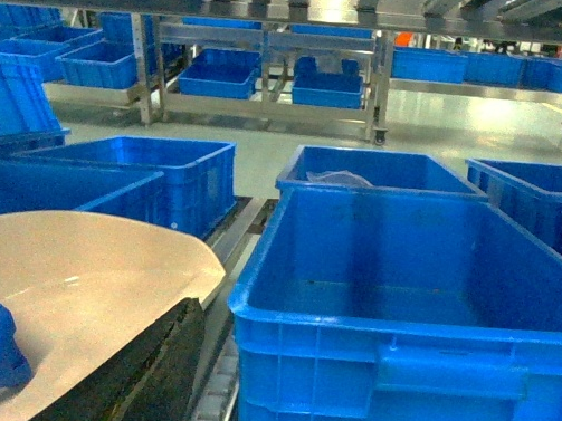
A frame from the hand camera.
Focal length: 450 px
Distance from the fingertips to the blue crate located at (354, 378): 240 millimeters.
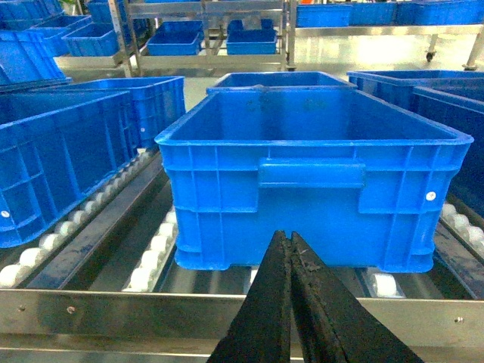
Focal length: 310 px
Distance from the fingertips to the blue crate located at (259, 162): 205 millimeters.
